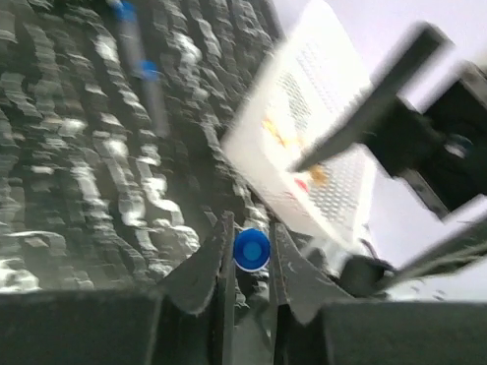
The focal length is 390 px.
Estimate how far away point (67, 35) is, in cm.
38.4
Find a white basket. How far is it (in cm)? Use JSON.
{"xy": [314, 75], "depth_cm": 71.5}
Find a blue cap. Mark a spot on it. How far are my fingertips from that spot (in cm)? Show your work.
Where the fingertips would meet: pixel (255, 229), depth ≈ 14.9 cm
Blue cap: pixel (251, 249), depth ≈ 12.7 cm
Ahead = object depth - fingertip depth = 12.7 - 14.9 = -2.2 cm
Right of the fingertips ≈ -0.1 cm
Down from the fingertips ≈ 0.4 cm
Total distance = √(ahead² + right² + down²) = √((-2.2)² + (-0.1)² + 0.4²) = 2.2 cm
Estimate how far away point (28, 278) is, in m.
0.32
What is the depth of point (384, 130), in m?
0.29
